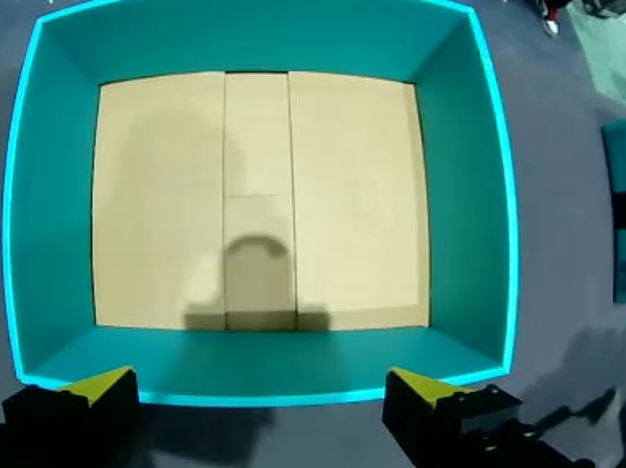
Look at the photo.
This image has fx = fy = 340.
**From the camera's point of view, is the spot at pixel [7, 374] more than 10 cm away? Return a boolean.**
True

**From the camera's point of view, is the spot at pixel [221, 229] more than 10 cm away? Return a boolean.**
True

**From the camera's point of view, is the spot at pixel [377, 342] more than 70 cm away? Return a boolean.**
False

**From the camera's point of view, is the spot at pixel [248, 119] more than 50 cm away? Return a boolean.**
False

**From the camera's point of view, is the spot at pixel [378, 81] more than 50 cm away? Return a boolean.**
False

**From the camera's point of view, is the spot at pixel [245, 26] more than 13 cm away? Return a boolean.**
True

